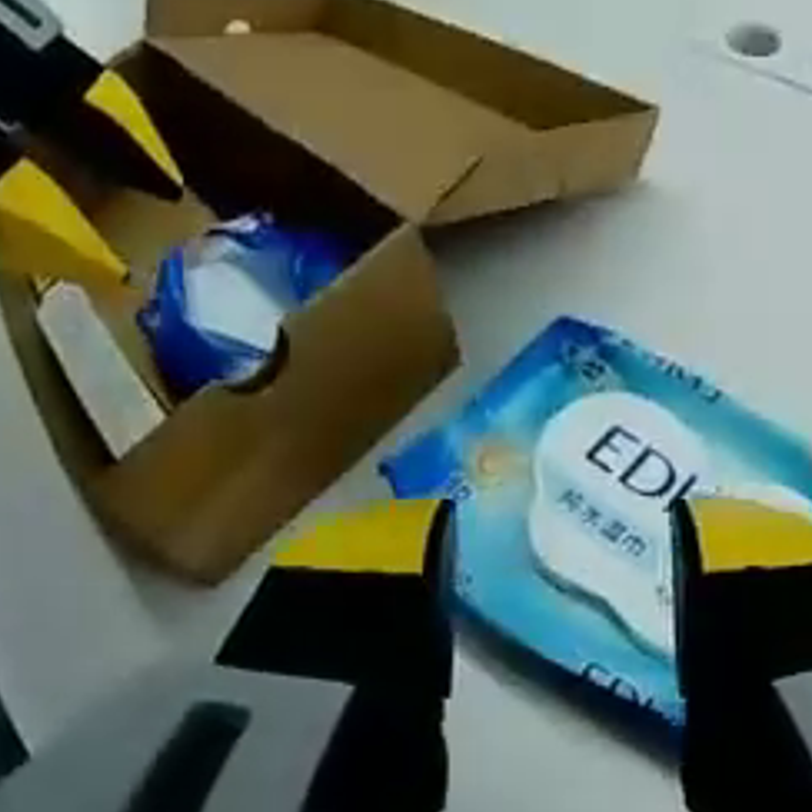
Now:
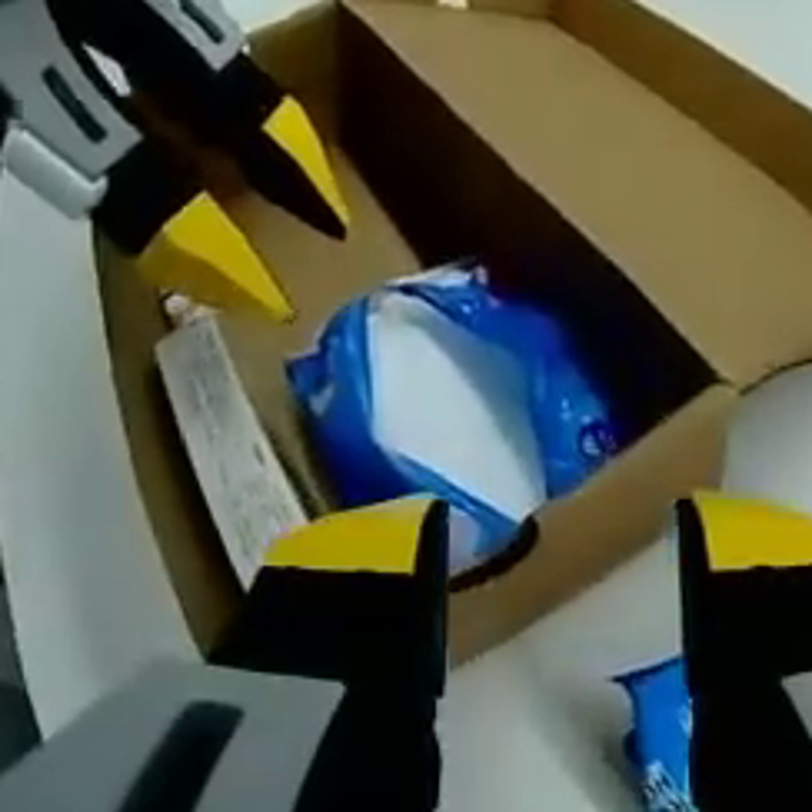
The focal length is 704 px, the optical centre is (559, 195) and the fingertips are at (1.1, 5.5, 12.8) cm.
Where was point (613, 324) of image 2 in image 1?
[349, 216]
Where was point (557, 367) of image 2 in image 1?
[316, 259]
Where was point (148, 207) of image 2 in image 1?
out of view
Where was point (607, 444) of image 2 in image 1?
[333, 277]
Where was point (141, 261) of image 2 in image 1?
out of view
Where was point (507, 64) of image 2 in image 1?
[278, 65]
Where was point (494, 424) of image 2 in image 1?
[274, 303]
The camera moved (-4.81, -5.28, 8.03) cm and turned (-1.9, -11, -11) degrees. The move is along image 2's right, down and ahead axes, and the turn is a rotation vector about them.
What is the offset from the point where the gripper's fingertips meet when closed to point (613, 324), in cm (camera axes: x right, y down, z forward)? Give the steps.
In image 1: (349, 216)
Lens distortion: small
Corrected for the turn = (349, 216) rotated by (1.9, 11, 11) degrees = (491, 166)
Shift in y = 166 - 324 = -158 px
Pixels from centre = 166 - 195 = -29 px
Depth = (focal length * move down - pixels from centre * move ahead) / shift = (704 * (-5.28) - (-29) * 8.03) / (-158) = (-3717.12 - (-232.87)) / (-158) = -3484.25 / (-158) = 22.1 cm
Right of the camera = (x - centre x) * depth / focal length = (613 - 559) * 22.1 / 704 = 1.7 cm
Down from the camera = (y - centre y) * depth / focal length = (324 - 195) * 22.1 / 704 = 4.0 cm
Offset = (right, down, depth) - fingertips = (1.7, 4.0, 22.1) - (1.1, 5.5, 12.8) = (0.6, -1.5, 9.3) cm
Would closing now pinch that exact spot? no
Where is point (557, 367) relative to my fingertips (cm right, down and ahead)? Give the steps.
In image 1: (316, 259)
Lens distortion: small
Corrected for the turn = (316, 259) rotated by (1.9, 11, 11) degrees = (454, 201)
Shift in y = 201 - 367 = -166 px
Pixels from centre = 201 - 195 = 6 px
Depth = (focal length * move down - pixels from centre * move ahead) / shift = (704 * (-5.28) - 6 * 8.03) / (-166) = (-3717.12 - 48.18) / (-166) = -3765.3 / (-166) = 22.7 cm
Right of the camera ≈ -0.1 cm
Down from the camera ≈ 5.7 cm
Offset = (right, down, depth) - fingertips = (-0.1, 5.7, 22.7) - (1.1, 5.5, 12.8) = (-1.2, 0.2, 9.9) cm
Would closing now pinch that exact spot? no
